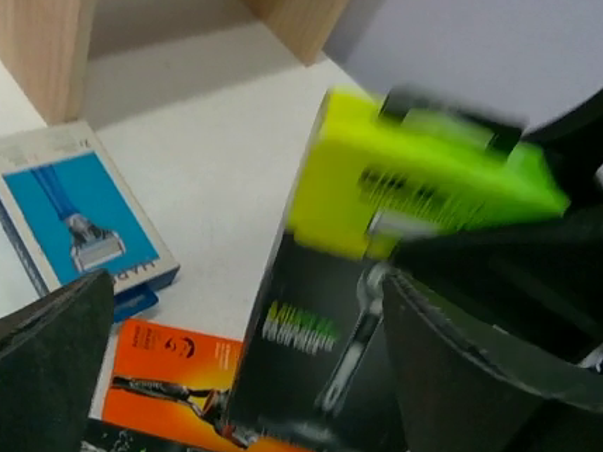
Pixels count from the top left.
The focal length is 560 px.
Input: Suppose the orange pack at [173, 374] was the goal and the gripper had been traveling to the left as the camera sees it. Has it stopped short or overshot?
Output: Stopped short
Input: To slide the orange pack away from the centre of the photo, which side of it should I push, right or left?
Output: Right
